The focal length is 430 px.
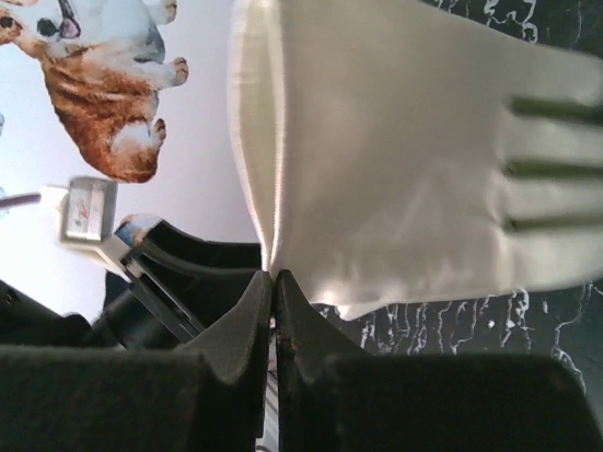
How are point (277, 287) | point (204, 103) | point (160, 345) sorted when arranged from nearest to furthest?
point (277, 287)
point (160, 345)
point (204, 103)

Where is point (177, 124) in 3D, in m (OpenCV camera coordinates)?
(-0.211, -0.173, 0.720)

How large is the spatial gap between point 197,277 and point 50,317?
0.337 feet

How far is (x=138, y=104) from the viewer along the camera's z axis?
68.5cm

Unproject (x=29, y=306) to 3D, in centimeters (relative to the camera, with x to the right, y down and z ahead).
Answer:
(-17.5, 5.2, 26.6)

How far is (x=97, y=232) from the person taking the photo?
0.267 meters

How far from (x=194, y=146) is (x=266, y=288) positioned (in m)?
0.661

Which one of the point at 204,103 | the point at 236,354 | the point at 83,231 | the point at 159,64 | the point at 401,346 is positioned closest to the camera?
the point at 236,354

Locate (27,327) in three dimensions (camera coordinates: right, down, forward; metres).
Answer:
(-0.172, 0.064, 0.260)

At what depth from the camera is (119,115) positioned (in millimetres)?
674

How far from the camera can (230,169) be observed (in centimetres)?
77.8

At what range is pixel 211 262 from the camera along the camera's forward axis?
1.171 feet

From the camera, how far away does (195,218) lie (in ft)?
2.485

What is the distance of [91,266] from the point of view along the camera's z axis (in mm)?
687

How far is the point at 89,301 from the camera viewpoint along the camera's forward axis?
2.269ft

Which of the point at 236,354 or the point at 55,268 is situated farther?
the point at 55,268

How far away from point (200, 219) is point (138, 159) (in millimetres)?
149

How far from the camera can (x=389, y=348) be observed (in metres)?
0.567

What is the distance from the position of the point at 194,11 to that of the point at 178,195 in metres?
0.311

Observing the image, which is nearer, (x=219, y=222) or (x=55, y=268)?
(x=55, y=268)

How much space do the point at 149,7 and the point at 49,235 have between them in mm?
398

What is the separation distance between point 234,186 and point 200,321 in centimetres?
53.7

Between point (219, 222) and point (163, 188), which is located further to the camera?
point (219, 222)
